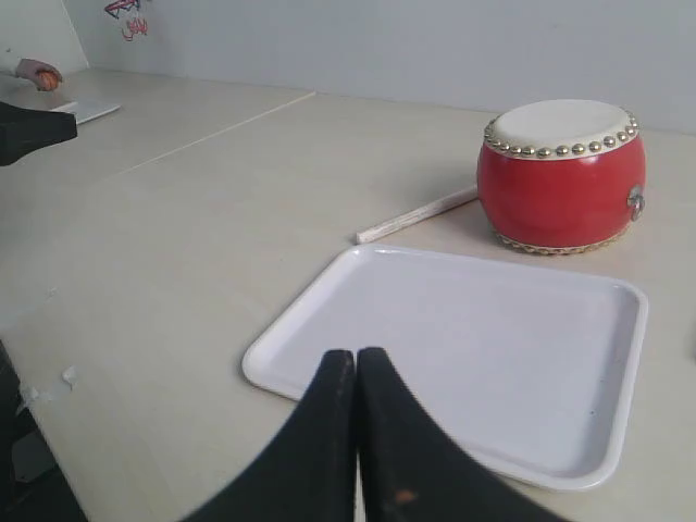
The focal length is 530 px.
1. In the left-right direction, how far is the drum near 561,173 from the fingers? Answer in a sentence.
The lateral move that lines the hand up with the drum near 561,173 is 173 millimetres to the right.
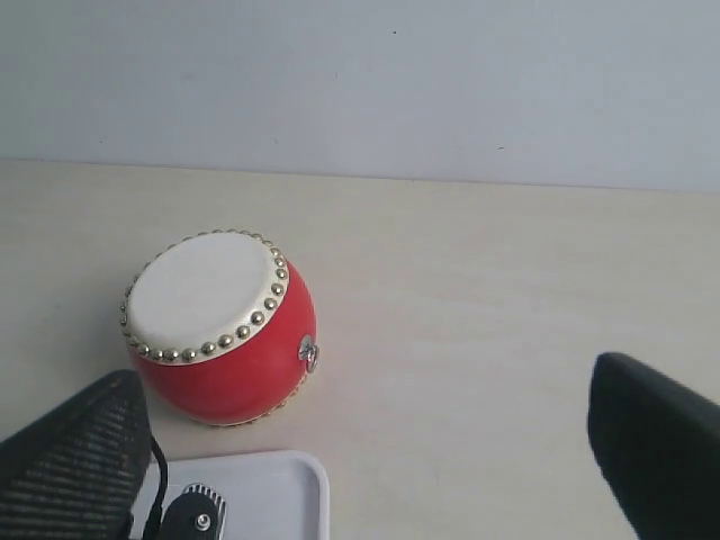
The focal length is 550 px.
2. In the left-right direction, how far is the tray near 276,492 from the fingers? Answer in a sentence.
The lateral move that lines the hand up with the tray near 276,492 is 57 millimetres to the left.
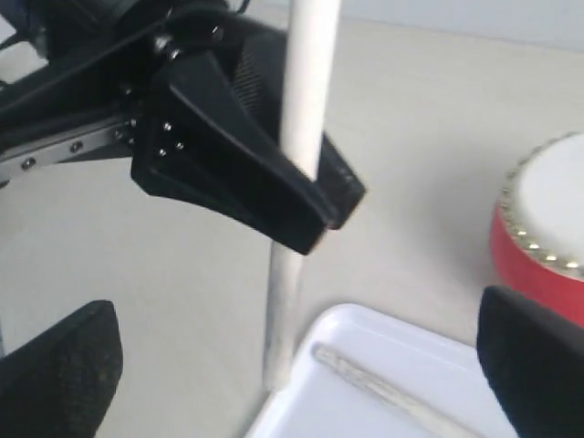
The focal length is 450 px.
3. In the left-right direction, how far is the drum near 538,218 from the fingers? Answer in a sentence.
The lateral move that lines the hand up with the drum near 538,218 is 149 millimetres to the right.
